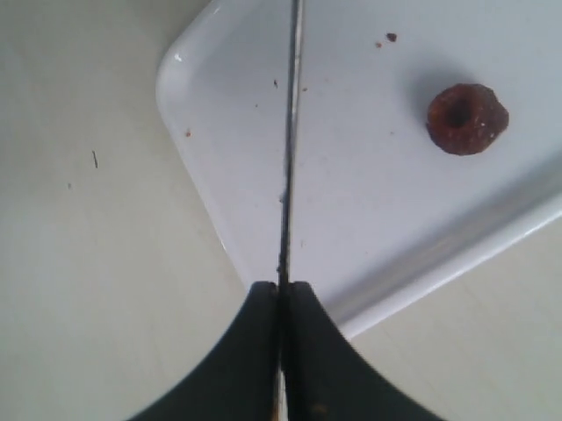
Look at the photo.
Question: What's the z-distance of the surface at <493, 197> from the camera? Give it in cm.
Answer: 16.9 cm.

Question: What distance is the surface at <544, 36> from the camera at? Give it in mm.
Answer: 166 mm.

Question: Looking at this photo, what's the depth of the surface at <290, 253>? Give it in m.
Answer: 0.213 m.

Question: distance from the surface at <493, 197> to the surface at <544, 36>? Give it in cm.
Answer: 6.4 cm.

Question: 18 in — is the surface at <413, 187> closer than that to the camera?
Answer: Yes.

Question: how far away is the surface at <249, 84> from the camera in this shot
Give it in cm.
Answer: 23.8 cm.

